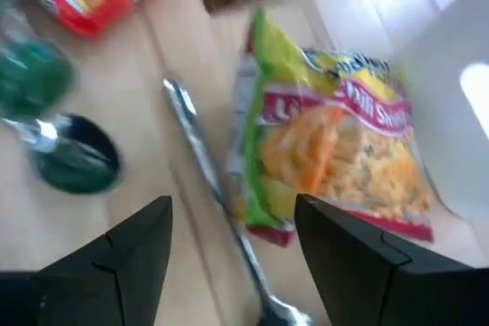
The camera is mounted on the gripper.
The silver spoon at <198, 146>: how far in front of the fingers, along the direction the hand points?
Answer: 2.9 in more.
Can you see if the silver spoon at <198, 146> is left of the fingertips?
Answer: Yes.
